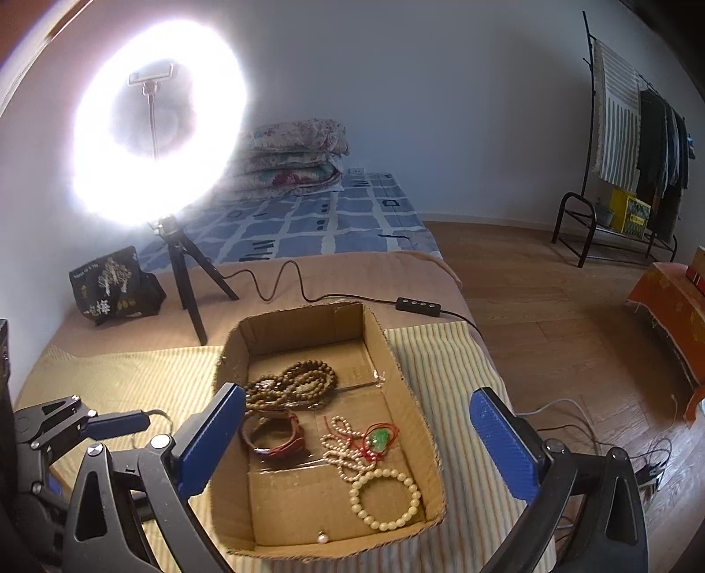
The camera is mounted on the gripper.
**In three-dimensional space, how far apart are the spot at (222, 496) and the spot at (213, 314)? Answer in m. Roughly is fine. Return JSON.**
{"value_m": 0.34}

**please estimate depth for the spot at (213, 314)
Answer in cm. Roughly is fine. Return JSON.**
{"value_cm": 44}

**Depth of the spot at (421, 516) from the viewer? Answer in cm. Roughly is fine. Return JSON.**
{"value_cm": 18}

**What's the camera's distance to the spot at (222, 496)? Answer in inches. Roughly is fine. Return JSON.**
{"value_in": 6}

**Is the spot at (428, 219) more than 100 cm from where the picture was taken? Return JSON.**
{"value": true}

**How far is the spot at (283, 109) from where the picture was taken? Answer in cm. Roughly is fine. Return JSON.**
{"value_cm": 119}

